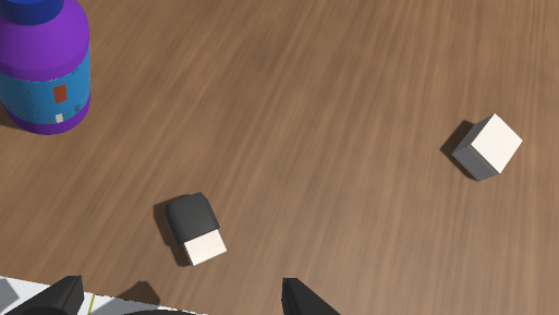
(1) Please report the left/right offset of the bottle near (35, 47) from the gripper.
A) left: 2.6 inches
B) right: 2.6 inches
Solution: A)
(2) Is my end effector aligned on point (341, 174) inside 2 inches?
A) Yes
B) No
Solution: B)
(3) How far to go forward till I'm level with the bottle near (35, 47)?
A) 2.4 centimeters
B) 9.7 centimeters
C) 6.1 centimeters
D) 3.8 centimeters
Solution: D)
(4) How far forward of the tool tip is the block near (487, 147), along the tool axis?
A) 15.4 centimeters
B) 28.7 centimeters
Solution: A)
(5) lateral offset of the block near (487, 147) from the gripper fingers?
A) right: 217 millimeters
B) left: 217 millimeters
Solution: A)
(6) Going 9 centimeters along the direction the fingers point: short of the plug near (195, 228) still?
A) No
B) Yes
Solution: A)
